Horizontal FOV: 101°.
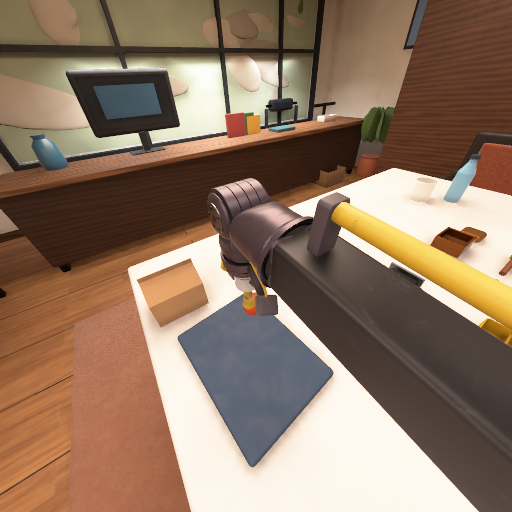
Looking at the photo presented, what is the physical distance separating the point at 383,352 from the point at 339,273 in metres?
0.06

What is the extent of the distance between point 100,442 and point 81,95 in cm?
231.7

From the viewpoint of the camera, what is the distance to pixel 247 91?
9.836 ft

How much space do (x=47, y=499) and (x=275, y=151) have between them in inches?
116.89

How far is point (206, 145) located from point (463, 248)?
2222mm

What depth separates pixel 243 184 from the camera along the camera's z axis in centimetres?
24.8

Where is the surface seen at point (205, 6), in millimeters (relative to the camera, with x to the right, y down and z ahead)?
(-559, -2762, 2318)

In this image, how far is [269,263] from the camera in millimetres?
191

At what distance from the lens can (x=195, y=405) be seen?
1.454 feet

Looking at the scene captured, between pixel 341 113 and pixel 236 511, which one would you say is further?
pixel 341 113

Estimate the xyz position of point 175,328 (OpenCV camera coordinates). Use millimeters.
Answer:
(-226, 203, 587)

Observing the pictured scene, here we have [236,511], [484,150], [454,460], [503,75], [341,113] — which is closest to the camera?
[454,460]

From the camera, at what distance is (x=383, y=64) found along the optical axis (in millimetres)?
2936

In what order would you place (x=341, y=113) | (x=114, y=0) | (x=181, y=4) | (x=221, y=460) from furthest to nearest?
1. (x=341, y=113)
2. (x=181, y=4)
3. (x=114, y=0)
4. (x=221, y=460)

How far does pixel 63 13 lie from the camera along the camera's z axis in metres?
1.84

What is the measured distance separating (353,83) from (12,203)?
4.47 metres

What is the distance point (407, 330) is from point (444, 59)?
124.18 inches

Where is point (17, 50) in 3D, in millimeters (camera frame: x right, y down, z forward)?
(-2028, -1747, 1780)

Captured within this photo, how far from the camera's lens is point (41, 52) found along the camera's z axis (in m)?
1.89

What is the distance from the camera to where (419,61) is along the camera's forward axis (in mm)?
2127

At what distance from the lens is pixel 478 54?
1.81 metres

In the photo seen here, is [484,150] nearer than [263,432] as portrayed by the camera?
No

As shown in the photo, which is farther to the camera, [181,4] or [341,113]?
[341,113]
